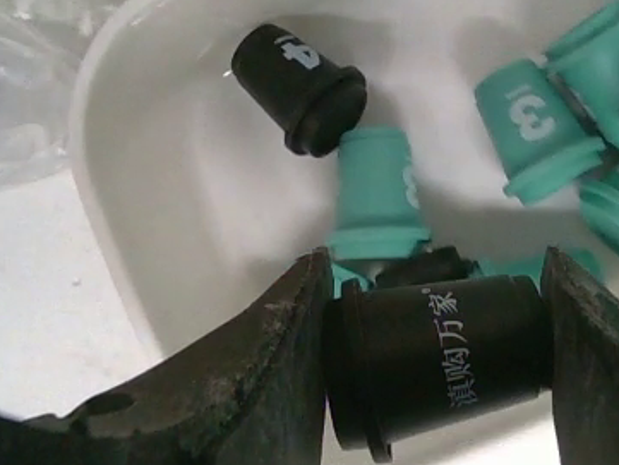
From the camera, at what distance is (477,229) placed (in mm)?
242

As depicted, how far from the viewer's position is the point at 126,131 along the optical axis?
22.0cm

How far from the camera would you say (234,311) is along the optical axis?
0.834 ft

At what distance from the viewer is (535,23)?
9.06 inches

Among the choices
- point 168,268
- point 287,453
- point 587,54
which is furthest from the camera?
point 168,268

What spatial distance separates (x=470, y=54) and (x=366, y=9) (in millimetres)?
42

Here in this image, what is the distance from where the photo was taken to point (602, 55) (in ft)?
0.653

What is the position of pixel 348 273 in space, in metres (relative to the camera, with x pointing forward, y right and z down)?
(0.230, 0.014, 0.014)

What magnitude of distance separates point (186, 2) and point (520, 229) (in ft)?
0.452

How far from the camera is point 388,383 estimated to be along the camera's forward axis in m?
0.119

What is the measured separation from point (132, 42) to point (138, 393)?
15.0cm

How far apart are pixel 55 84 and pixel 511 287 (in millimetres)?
181

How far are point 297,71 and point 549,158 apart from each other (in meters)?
0.087

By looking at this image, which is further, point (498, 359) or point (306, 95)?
point (306, 95)

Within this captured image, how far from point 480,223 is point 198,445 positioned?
0.189 m

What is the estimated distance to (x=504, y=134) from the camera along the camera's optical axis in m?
0.214

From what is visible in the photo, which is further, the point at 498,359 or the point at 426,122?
the point at 426,122

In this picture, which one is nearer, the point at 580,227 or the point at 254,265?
the point at 580,227

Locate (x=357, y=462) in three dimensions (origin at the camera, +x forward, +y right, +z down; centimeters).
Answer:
(20.5, 1.5, 6.7)

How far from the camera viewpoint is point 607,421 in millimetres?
92

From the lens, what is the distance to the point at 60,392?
0.937ft

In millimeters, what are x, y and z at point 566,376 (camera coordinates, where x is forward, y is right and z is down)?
(115, 45, 25)

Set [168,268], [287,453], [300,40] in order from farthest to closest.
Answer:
1. [300,40]
2. [168,268]
3. [287,453]
